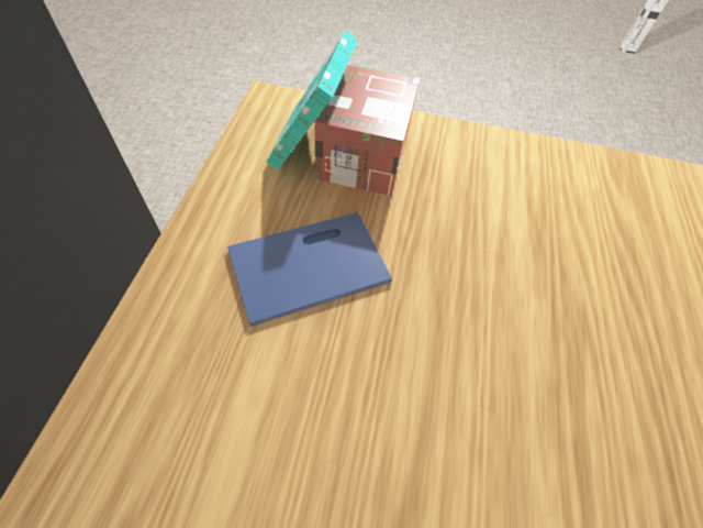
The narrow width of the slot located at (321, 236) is 1.3 cm.
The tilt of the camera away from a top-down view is 34 deg.
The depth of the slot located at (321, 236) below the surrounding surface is 0.6 cm.
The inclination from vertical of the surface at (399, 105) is 90 deg.
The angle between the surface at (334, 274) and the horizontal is 0 deg.
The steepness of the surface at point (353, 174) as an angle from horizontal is 90 deg.
